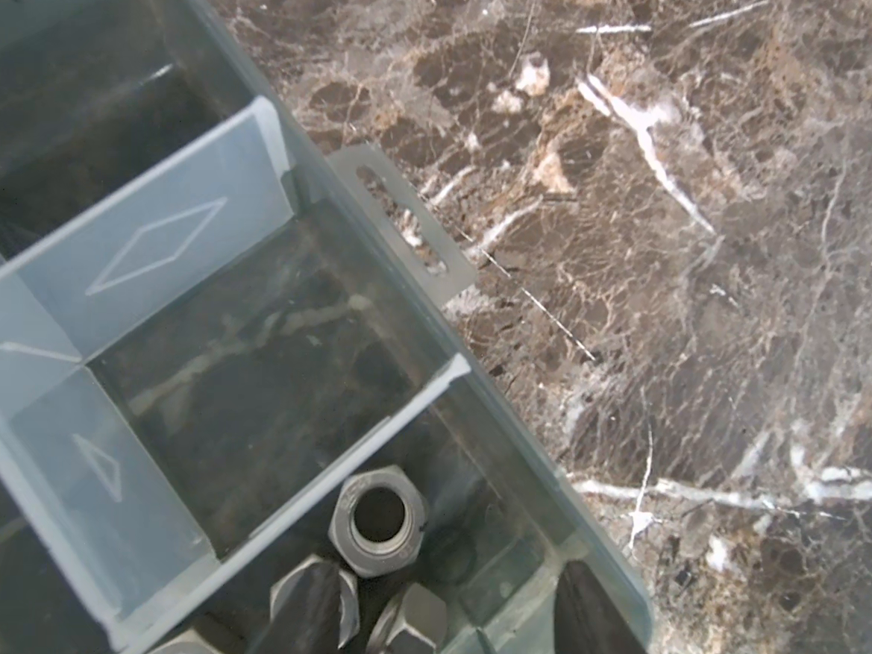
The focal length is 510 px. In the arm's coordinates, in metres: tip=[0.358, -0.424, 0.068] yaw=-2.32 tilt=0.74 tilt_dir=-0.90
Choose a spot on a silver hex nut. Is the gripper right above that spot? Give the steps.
Silver hex nut: at (380, 510)
Where the gripper would land: (423, 554)
Offset right in the picture ~ -0.011 m
Offset up in the picture ~ 0.010 m
Picture right, in the arm's axes = (cos(yaw), sin(yaw)) = (cos(-2.32), sin(-2.32)) = (-0.681, -0.732)
Picture up, in the arm's axes = (-sin(yaw), cos(yaw)) = (0.732, -0.681)
Move = offset right * picture right + offset up * picture up = -0.011 * (-0.681, -0.732) + 0.010 * (0.732, -0.681) = (0.015, 0.001) m
Target = tip + move = (0.358, -0.424) + (0.015, 0.001) = (0.373, -0.423) m
Distance to move = sqrt(0.015**2 + 0.001**2) = 0.015 m
Lined up (within 0.02 m)? 0.015 < 0.02, so yes
